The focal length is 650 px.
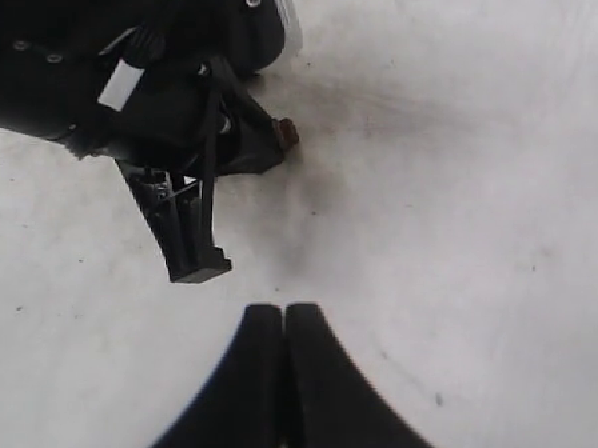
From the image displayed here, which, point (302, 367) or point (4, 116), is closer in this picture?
point (302, 367)

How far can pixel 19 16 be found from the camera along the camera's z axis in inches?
6.83

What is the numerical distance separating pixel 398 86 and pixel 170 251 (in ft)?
0.557

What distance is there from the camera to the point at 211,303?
0.365m

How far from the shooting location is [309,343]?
0.329 ft

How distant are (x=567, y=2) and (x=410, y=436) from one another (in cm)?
32.9

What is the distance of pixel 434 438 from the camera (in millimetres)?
327

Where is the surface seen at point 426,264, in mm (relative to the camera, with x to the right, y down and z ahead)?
(66, 21, 341)

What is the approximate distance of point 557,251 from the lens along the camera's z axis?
327mm

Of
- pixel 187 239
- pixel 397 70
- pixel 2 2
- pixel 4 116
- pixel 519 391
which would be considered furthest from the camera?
pixel 397 70

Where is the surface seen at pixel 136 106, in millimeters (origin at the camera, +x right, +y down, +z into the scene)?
(-58, -42, 229)

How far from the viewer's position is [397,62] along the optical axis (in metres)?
0.361

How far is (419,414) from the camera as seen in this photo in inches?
13.02

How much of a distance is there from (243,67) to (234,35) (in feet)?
0.055

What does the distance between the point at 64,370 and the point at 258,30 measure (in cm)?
24.3

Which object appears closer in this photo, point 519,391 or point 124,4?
point 124,4

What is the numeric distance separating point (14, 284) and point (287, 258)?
171 millimetres

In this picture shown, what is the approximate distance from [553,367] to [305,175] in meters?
0.156

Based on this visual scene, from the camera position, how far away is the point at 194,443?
0.075m

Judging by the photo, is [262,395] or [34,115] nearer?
[262,395]

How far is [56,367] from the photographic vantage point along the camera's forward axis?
381 millimetres

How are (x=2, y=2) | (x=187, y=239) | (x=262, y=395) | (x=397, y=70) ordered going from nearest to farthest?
1. (x=262, y=395)
2. (x=2, y=2)
3. (x=187, y=239)
4. (x=397, y=70)

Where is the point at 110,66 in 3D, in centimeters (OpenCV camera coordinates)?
(-6.1, -5.1, 20.6)
